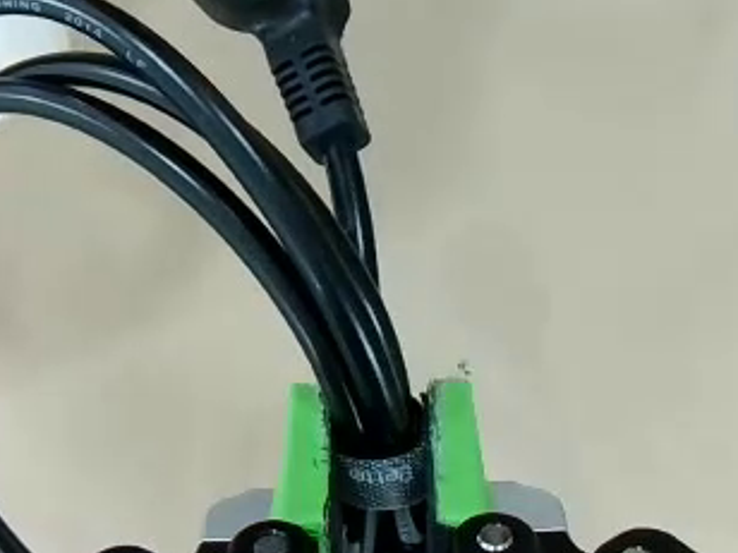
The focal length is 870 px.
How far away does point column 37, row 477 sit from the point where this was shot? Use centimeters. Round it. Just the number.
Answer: 40
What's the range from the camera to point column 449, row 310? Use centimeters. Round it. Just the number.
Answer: 36
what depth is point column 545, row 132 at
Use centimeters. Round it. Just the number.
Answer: 34
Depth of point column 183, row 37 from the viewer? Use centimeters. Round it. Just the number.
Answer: 35
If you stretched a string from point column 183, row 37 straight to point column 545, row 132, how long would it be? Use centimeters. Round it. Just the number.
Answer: 15
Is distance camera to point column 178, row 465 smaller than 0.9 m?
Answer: Yes
